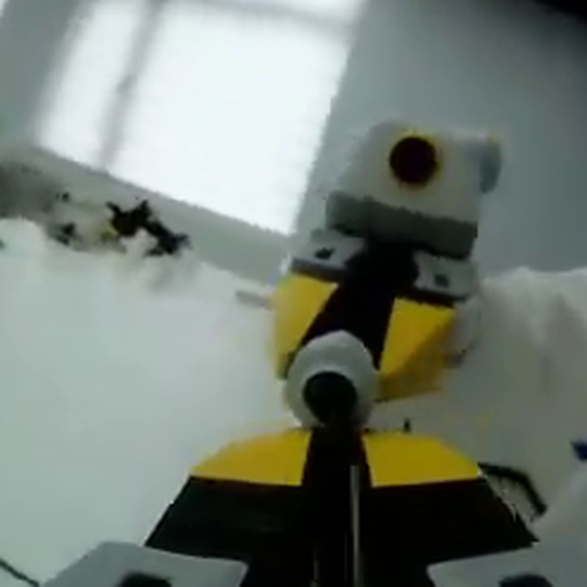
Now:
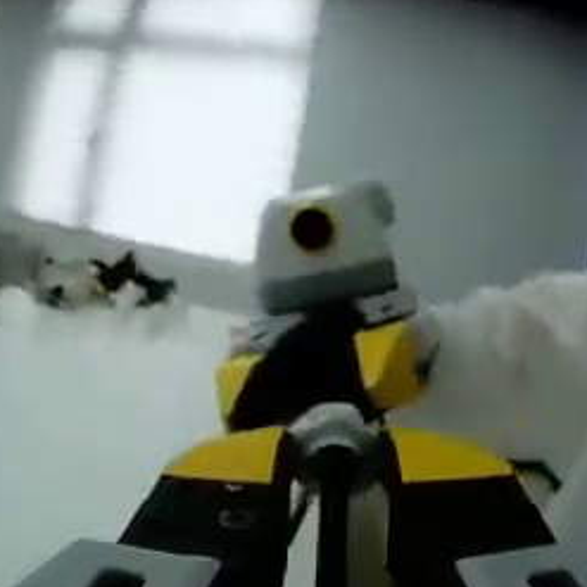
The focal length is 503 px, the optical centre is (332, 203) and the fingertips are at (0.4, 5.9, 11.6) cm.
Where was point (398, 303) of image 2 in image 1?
[455, 279]
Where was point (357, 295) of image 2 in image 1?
[424, 249]
